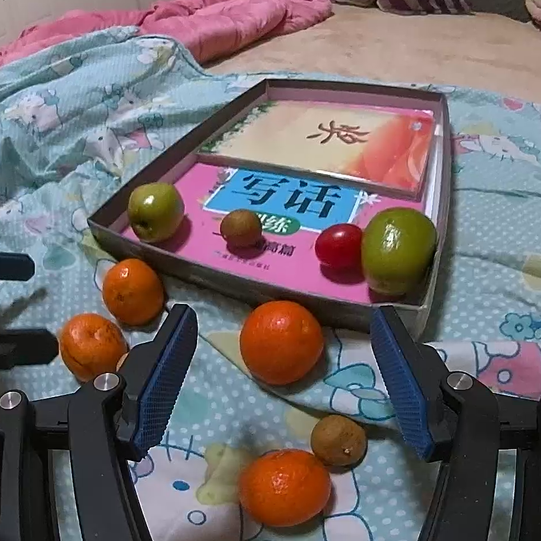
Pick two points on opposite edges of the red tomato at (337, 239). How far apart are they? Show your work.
True size ≈ 2.5 cm
Opposite edges: (336, 268), (339, 224)
Size in pixels = √((339 - 336)² + (268 - 224)²) = 44 px
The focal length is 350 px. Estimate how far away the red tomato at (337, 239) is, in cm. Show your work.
Depth = focal length · true size / size in pixels = 350 · 2.5 / 44 = 19.9 cm
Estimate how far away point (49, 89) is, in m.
0.401
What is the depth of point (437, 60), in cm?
58.2
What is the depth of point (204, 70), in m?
0.631
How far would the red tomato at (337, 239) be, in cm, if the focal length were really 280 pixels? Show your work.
Depth = focal length · true size / size in pixels = 280 · 2.5 / 44 = 15.9 cm
